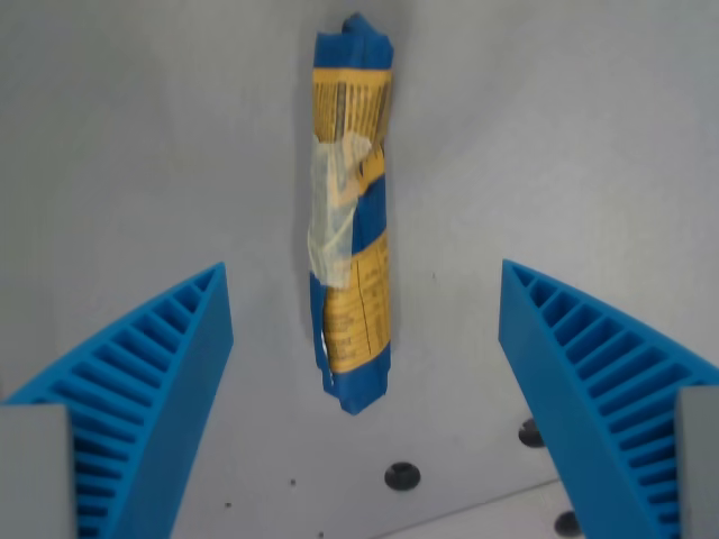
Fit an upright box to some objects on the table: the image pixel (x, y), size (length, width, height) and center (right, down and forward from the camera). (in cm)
1. blue and yellow wrapper: [352, 319], [15.3, 3.2, 3.8], [-0.4, -1.8, 27.4] cm

